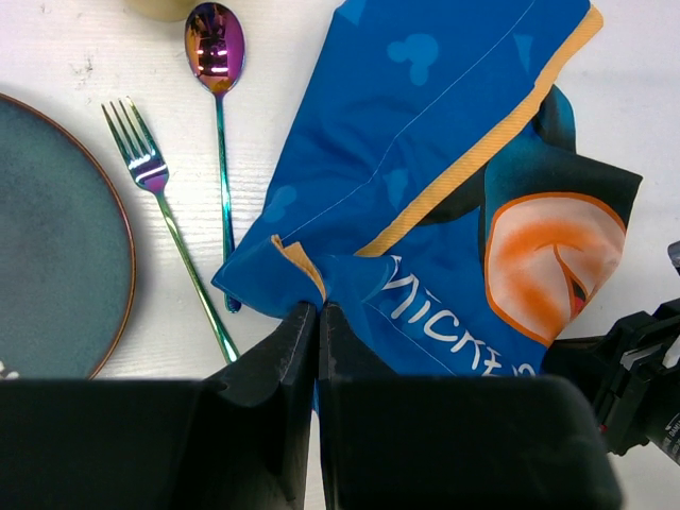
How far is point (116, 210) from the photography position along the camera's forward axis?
25.8cm

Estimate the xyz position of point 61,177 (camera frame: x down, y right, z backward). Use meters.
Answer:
(-0.052, -0.171, -0.256)

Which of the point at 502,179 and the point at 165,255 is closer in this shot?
the point at 165,255

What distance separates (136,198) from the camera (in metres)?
0.283

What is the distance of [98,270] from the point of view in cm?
26.3

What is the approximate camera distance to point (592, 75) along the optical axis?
36.2cm

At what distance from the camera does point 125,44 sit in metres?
0.279

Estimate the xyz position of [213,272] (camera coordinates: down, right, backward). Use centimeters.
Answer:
(0.8, -8.7, -29.6)

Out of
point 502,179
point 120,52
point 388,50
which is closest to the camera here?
point 120,52

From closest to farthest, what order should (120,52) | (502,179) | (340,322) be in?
(340,322)
(120,52)
(502,179)

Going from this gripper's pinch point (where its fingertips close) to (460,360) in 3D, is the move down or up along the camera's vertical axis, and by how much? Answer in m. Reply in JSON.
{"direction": "down", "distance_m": 0.052}

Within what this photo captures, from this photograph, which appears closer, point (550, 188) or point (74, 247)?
point (74, 247)

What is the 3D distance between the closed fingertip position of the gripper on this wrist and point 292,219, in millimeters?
134

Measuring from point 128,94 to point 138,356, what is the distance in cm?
18.0

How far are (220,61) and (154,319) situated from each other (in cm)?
18.2

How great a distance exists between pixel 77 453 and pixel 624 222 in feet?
1.390

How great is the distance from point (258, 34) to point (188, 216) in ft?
0.462

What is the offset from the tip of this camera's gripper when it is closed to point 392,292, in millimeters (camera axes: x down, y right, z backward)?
(4, 45, -137)

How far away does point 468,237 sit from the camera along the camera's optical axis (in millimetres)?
334

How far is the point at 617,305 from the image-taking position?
375mm

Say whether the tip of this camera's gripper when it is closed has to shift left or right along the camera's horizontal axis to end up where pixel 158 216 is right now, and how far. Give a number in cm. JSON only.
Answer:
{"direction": "left", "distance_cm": 11.7}

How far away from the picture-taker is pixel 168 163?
0.287 m

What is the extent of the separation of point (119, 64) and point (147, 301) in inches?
6.39

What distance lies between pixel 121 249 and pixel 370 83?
204 millimetres

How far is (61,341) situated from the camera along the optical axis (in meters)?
0.262

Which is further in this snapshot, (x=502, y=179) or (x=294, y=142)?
(x=502, y=179)

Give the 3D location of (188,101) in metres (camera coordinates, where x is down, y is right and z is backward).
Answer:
(-0.112, -0.103, -0.289)
